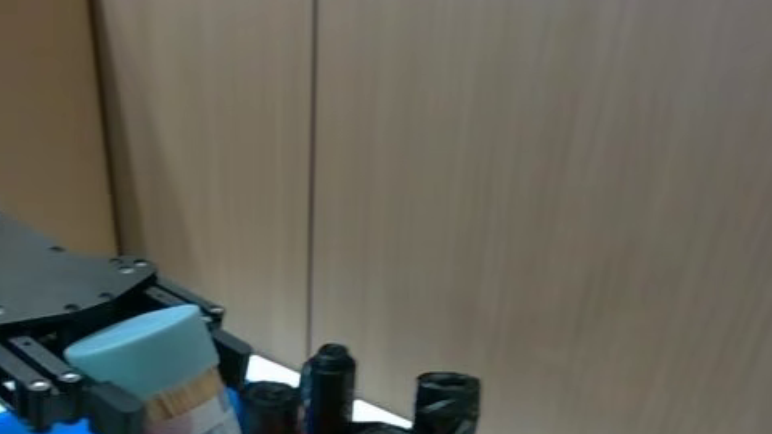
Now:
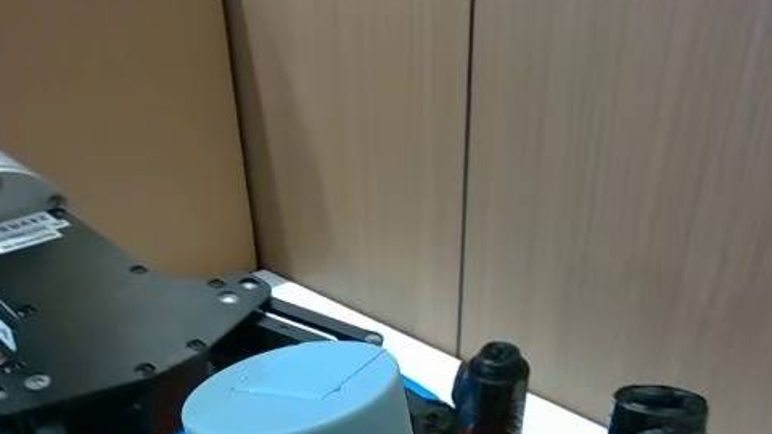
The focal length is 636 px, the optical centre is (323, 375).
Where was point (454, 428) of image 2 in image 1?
[294, 401]
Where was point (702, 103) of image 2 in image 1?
[482, 170]
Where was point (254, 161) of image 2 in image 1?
[122, 197]
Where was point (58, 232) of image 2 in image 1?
out of view
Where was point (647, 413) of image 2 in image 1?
[439, 389]
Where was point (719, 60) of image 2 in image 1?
[492, 139]
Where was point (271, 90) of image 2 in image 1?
[139, 134]
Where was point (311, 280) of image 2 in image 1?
hidden
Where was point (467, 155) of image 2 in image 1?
[312, 200]
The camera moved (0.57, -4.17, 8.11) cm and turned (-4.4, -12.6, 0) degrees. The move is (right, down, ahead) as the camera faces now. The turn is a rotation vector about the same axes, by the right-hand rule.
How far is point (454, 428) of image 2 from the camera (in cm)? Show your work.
In image 1: (294, 401)
Lens distortion: small
With the camera's turn undone = (294, 401) rotated by (4.4, 12.6, 0) degrees = (435, 352)
Disparity in y = 352 - 428 = -76 px
Pixels from centre = 352 - 375 = -23 px
Depth = (focal length * move down - pixels from centre * move ahead) / disparity = (636 * (-4.17) - (-23) * 8.11) / (-76) = (-2652.12 - (-186.53)) / (-76) = -2465.59 / (-76) = 32.4 cm
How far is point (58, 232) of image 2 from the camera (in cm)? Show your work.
In image 1: out of view, so can't triangulate
Estimated depth ~ 20.9 cm
